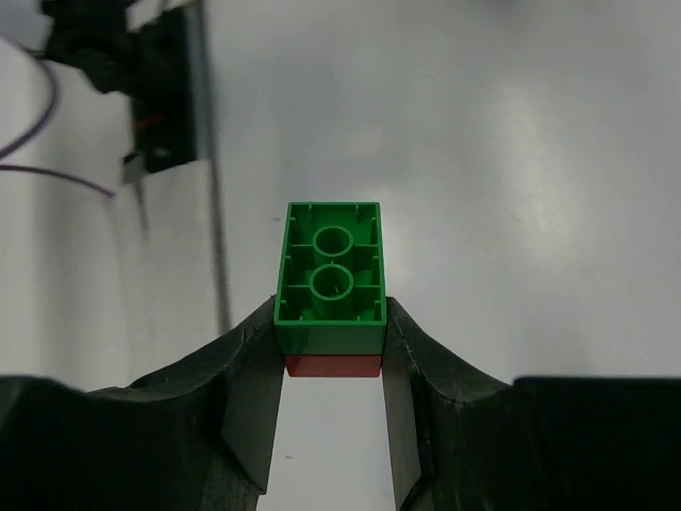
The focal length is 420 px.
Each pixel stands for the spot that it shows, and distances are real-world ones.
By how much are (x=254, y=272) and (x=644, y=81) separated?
365 millimetres

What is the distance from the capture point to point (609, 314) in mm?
299

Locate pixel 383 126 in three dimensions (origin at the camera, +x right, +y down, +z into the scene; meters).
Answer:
(0.032, -0.118, 0.387)

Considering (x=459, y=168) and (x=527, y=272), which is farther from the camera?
(x=459, y=168)

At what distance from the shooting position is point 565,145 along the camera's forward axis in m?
0.326

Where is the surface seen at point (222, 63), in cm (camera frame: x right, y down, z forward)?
(-14.3, -21.6, 47.3)

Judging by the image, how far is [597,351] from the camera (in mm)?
298

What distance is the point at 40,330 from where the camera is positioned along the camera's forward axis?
20.97 inches

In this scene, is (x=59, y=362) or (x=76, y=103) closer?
(x=59, y=362)

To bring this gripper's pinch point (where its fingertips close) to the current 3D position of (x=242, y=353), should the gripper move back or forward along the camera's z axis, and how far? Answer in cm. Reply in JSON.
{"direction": "back", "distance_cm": 5.7}

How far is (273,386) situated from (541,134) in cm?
30.8

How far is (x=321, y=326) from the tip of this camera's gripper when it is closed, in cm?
3.4

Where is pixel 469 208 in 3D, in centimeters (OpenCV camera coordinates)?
(10.0, -3.8, 34.7)

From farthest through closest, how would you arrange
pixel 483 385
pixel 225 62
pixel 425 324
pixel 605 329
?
pixel 225 62
pixel 425 324
pixel 605 329
pixel 483 385

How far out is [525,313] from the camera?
320 mm

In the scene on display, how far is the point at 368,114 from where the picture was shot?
0.394 meters

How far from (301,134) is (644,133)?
0.291 metres

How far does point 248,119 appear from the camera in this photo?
44.7 cm

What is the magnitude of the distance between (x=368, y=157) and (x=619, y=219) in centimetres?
20.9

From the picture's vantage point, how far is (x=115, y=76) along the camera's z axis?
407 mm

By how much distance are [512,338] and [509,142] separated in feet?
0.519

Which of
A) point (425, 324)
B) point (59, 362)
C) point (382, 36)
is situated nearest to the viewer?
point (425, 324)

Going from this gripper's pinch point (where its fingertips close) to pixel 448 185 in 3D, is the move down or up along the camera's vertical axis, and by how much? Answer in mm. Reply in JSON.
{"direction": "up", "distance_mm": 76}

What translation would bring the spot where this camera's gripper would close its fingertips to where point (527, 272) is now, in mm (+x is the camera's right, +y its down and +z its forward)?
(144, -4, 174)

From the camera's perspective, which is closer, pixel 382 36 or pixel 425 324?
pixel 425 324

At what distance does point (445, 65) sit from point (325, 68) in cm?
12.2

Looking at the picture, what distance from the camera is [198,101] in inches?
18.60
